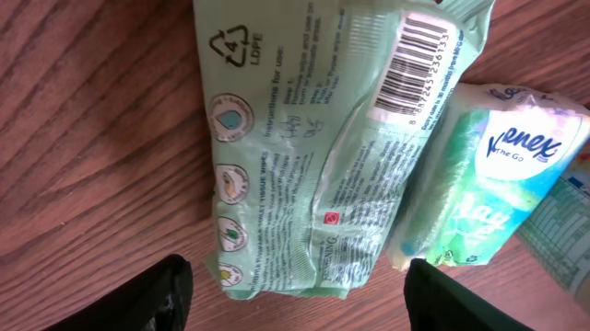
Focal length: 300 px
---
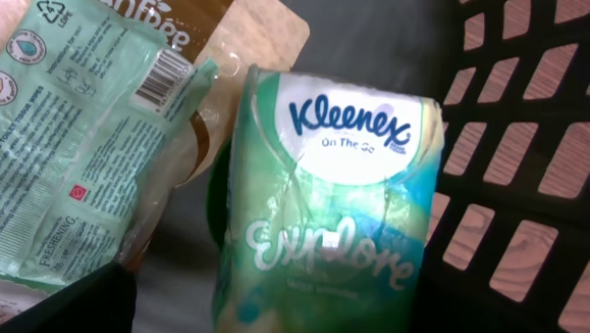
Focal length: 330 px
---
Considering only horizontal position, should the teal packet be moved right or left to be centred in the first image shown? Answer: left
